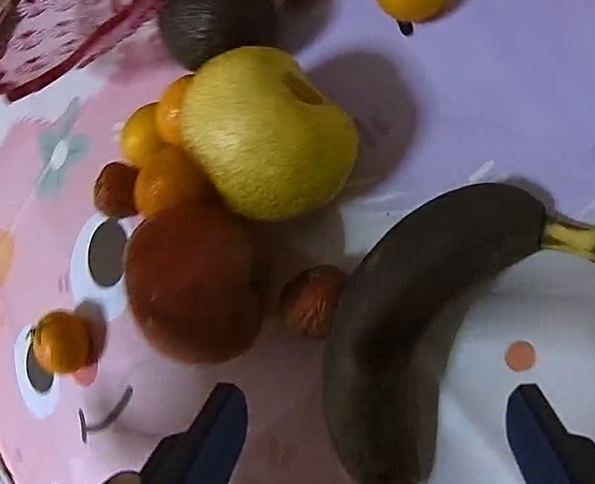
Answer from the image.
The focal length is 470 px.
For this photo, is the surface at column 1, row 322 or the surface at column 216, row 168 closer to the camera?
the surface at column 216, row 168
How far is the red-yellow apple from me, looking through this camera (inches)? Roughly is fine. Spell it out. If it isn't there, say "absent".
seven inches
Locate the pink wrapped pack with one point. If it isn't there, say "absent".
absent
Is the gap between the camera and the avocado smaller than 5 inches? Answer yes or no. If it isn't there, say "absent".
no
